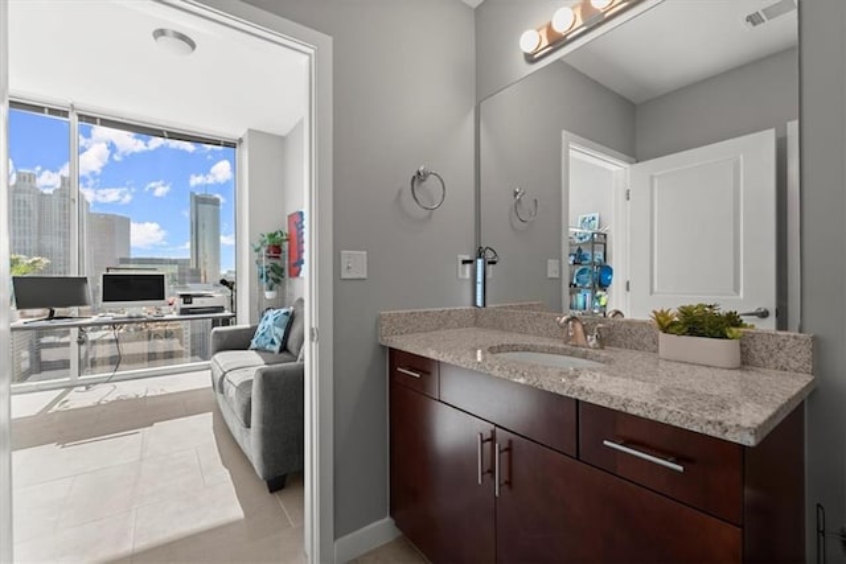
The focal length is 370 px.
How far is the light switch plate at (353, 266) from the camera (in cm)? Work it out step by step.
Opposite edges: (353, 250), (353, 279)
True span ≈ 12.5 cm
Span in pixels = 279 - 250 = 29 px
Depth = focal length × true span / span in pixels = 370 × 12.5 / 29 = 159.5 cm
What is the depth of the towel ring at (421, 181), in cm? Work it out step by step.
Opposite edges: (425, 166), (425, 210)
True span ≈ 20.9 cm
Span in pixels = 210 - 166 = 44 px
Depth = focal length × true span / span in pixels = 370 × 20.9 / 44 = 175.7 cm
